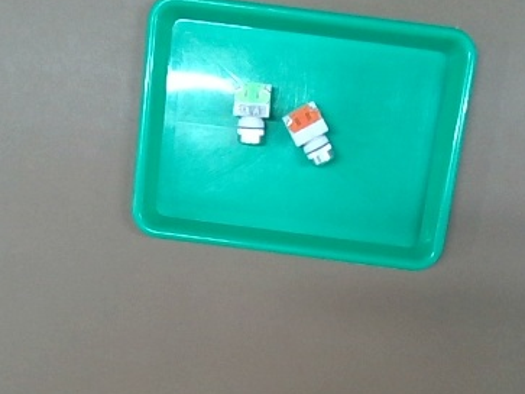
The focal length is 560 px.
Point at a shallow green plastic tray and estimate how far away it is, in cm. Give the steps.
Location: (389, 83)
Opposite edges: (142, 112), (459, 152)
Span in pixels = √((459 − 142)² + (152 − 112)²) = 320 px
Real span ≈ 33.6 cm
Depth = focal length × real span ÷ span in pixels = 560 × 33.6 ÷ 320 = 58.8 cm
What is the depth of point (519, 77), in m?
0.594
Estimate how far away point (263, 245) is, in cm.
61.0
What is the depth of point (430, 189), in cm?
61.1
